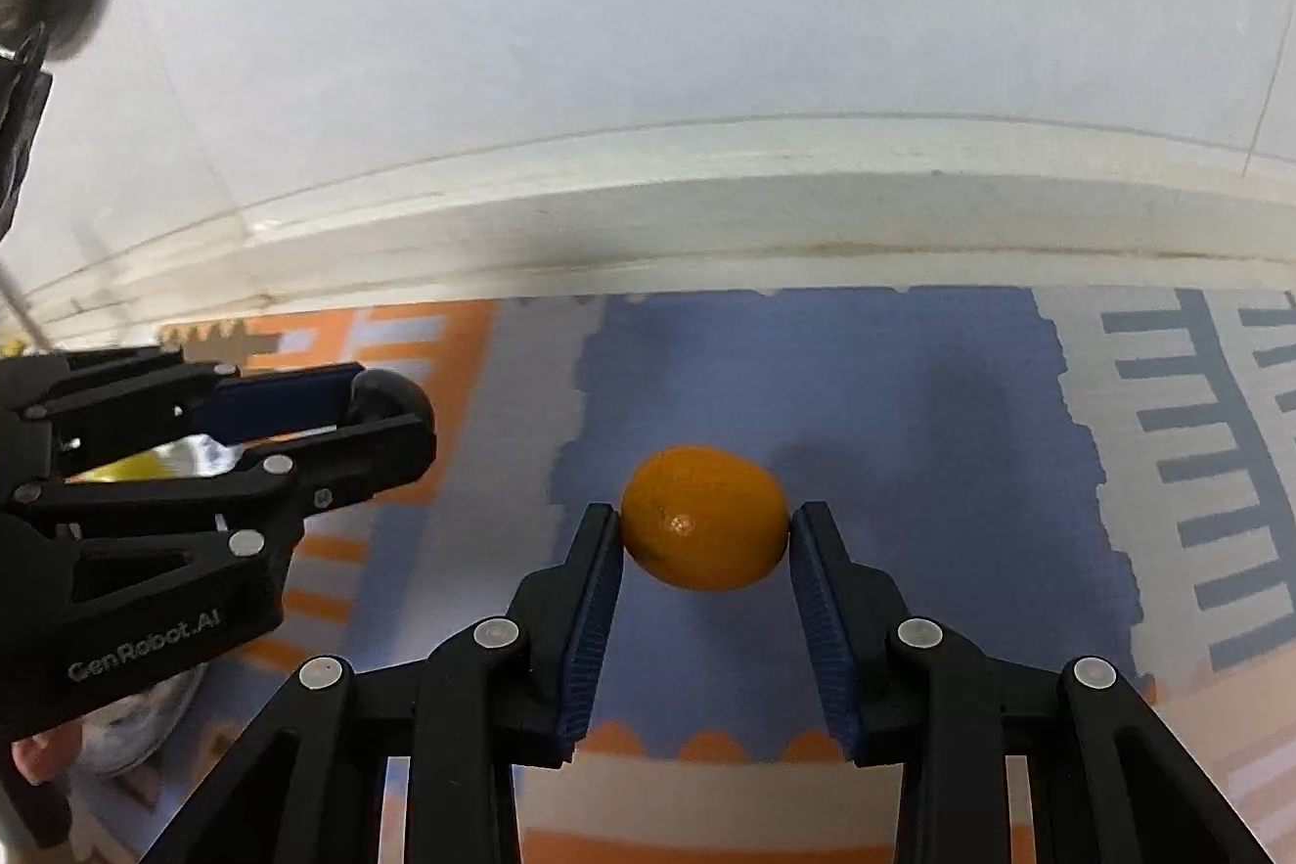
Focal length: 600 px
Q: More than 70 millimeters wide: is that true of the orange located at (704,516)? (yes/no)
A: No.
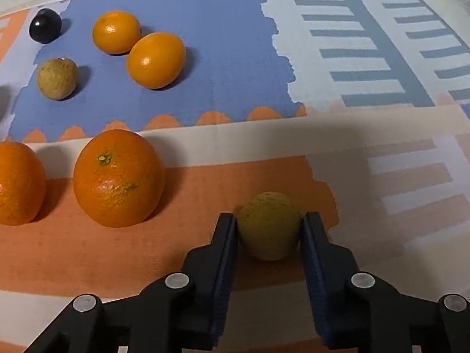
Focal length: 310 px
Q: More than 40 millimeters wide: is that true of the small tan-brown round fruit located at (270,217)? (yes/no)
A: No.
